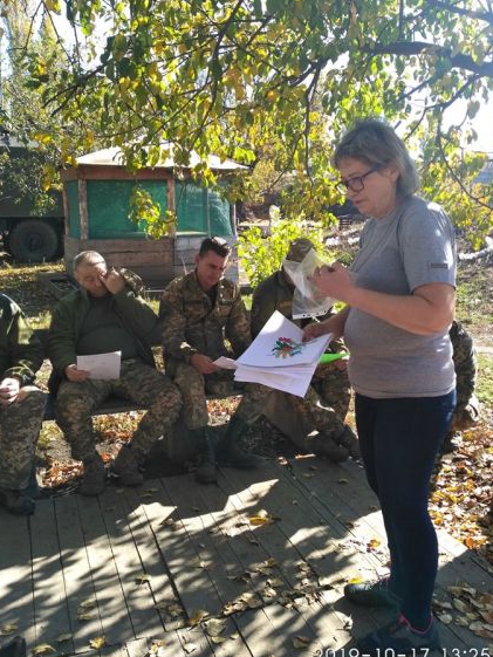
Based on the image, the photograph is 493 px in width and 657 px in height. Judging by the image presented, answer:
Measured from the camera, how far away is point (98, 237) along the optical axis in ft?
33.6

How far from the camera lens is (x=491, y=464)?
4.41m

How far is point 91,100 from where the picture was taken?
4269mm

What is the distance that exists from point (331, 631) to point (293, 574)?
1.44 ft

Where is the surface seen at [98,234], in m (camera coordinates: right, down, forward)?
(-2.46, -1.56, 10.26)

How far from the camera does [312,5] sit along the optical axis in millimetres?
2883

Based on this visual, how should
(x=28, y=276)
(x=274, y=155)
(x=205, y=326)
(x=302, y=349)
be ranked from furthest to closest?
1. (x=28, y=276)
2. (x=274, y=155)
3. (x=205, y=326)
4. (x=302, y=349)

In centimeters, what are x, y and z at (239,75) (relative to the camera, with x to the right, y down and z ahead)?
(-4, -150, 367)

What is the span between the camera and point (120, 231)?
33.9 feet

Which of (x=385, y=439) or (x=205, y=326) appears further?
(x=205, y=326)

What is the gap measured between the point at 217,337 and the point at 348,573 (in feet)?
6.67

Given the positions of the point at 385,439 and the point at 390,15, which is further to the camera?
the point at 390,15

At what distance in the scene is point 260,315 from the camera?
4.56 m

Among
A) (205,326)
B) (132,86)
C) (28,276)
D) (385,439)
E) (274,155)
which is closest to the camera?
(385,439)

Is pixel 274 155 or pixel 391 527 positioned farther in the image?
pixel 274 155

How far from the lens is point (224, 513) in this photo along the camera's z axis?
3.57 meters

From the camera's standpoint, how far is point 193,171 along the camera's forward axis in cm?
460

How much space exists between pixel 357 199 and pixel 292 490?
2.23 metres

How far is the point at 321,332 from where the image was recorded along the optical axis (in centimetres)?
283

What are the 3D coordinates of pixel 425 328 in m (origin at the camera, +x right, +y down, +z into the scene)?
(0.57, 0.00, 1.96)

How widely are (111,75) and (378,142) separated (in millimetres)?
1640

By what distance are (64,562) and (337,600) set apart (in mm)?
1364

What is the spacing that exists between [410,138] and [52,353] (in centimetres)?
332
